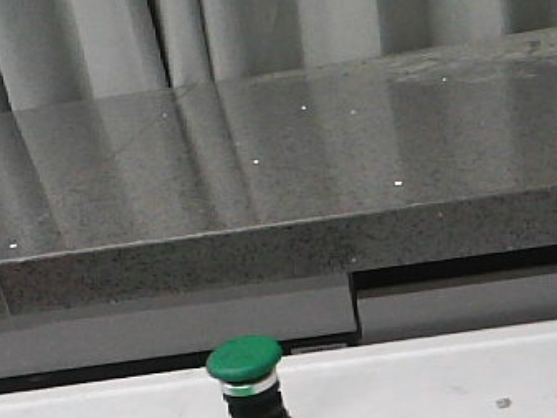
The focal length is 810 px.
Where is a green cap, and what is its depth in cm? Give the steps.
Position in the image: (247, 357)
Endpoints: (207, 359), (280, 359)
Size in pixels = 280 - 207 = 73 px
True size ≈ 3.7 cm
Depth = focal length * true size / size in pixels = 810 * 3.7 / 73 = 41.1 cm
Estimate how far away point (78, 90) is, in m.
1.151
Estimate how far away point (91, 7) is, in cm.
107.0
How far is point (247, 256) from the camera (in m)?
0.527
